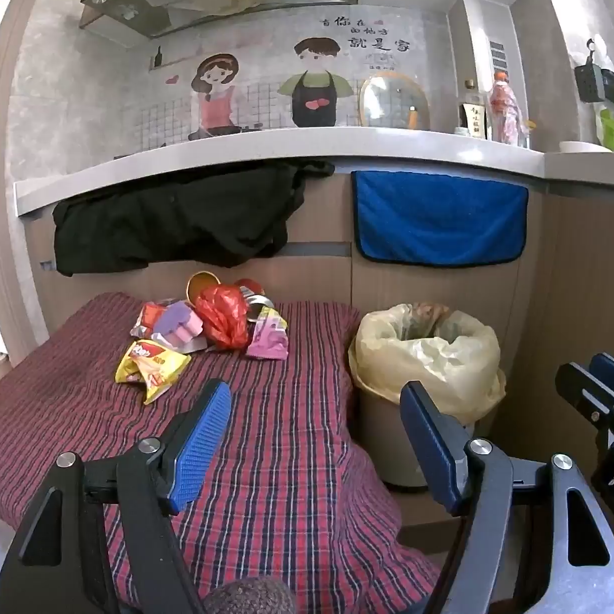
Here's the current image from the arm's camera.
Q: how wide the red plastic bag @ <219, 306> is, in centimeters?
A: 6.6 cm.
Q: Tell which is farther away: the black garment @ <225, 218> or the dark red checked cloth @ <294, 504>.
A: The black garment.
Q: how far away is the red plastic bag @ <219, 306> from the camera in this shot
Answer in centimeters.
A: 42.4 cm.
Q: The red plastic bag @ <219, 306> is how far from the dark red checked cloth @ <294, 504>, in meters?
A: 0.291 m.
